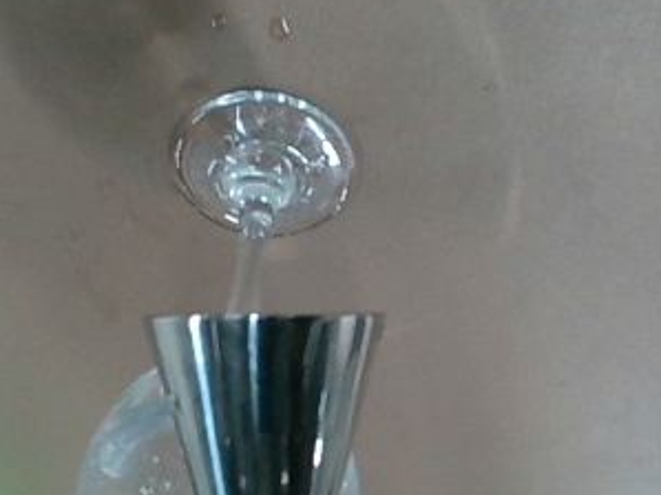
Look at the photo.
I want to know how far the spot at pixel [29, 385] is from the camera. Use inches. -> Around 17.4 inches.
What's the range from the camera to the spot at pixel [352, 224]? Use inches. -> Around 13.8 inches.
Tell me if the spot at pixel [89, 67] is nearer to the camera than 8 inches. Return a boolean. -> false
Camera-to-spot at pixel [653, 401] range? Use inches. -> Estimated at 17.0 inches.
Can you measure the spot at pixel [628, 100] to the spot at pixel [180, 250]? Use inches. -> Just about 7.4 inches.
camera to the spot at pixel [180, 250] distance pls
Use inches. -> 14.4 inches from the camera.
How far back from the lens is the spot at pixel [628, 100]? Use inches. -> 11.9 inches from the camera.
